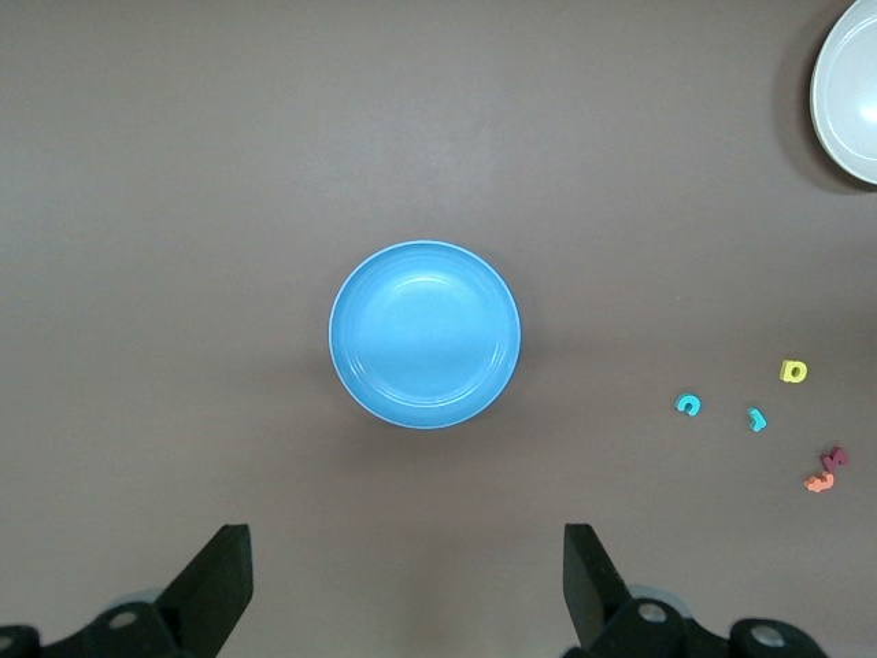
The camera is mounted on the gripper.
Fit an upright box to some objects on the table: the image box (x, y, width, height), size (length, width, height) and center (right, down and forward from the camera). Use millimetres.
1. blue plate: [329, 241, 192, 188], [193, 191, 19], [-14, 7, 562] mm

